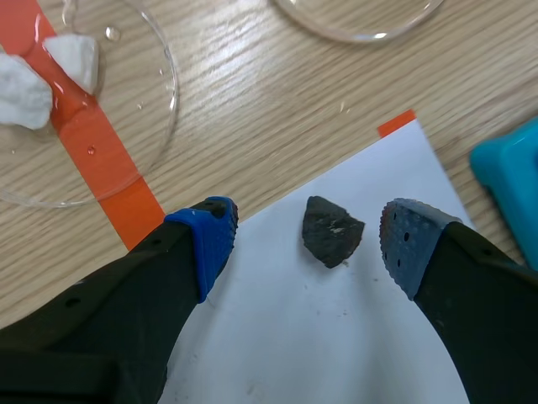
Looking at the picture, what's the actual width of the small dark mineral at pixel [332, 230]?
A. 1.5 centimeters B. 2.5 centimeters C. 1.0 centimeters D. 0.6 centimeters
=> B
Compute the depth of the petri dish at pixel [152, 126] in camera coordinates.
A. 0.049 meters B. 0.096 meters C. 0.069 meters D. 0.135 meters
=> D
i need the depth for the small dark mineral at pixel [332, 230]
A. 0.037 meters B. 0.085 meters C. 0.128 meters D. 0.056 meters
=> C
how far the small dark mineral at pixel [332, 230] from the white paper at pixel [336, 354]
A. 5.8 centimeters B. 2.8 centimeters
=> A
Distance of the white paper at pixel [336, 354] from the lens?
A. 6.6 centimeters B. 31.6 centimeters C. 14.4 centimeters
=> C
